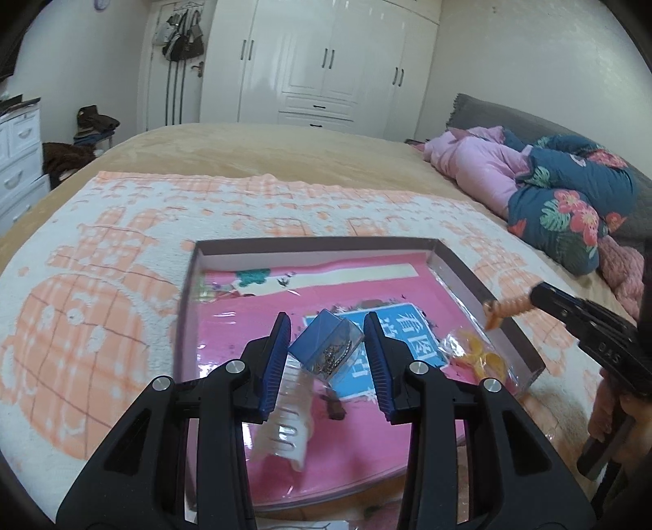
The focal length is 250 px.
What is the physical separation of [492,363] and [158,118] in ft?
11.284

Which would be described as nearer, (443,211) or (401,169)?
(443,211)

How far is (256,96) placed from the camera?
6.521 feet

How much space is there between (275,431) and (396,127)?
297.4 centimetres

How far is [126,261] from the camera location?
0.730 ft

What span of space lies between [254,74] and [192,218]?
232.9 cm

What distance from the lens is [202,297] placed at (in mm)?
215

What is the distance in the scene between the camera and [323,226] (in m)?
0.363

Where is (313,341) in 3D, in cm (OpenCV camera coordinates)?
(-0.5, 3.6, 10.7)

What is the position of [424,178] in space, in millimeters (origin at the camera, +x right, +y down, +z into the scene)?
(359, -292, 826)

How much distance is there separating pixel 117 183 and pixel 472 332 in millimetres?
657

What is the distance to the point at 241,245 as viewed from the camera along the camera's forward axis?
0.242m

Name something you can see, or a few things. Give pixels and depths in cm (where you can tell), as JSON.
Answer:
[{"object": "shallow cardboard tray", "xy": [366, 288], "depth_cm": 27.0}, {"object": "small clear blue box", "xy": [326, 346]}]

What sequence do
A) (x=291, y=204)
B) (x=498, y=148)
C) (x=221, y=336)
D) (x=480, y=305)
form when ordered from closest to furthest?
(x=221, y=336), (x=480, y=305), (x=291, y=204), (x=498, y=148)

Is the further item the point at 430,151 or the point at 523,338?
the point at 430,151

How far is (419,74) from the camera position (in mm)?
2113

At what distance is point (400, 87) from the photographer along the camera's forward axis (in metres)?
2.189

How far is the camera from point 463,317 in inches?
10.11
